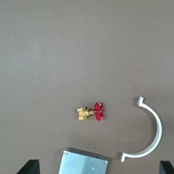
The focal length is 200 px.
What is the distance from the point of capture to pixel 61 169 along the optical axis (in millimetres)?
585

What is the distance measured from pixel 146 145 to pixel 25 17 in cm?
51.4

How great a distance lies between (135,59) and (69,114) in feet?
0.831

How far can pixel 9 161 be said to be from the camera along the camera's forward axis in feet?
2.095

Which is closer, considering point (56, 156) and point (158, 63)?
point (158, 63)

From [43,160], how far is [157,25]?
52.7cm

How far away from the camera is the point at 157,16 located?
571 mm

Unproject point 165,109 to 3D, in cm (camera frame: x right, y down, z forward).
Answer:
(23.4, 6.6, 58.1)

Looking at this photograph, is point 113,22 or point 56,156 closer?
point 113,22

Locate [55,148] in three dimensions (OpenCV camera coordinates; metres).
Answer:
(-0.094, 0.185, 0.622)

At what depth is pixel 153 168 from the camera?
1.946 feet

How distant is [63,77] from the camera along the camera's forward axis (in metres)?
0.608

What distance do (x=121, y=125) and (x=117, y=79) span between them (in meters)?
0.135

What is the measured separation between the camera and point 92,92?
60.1 centimetres

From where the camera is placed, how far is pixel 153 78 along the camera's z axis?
0.581 metres

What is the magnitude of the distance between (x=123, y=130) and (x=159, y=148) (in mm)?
122

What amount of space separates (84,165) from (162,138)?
9.66 inches

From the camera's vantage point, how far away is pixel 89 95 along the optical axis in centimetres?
60.3

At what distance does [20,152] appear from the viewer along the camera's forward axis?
0.634 meters

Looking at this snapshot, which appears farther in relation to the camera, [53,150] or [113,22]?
[53,150]

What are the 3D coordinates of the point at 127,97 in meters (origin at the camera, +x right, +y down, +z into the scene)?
(0.119, 0.032, 0.591)
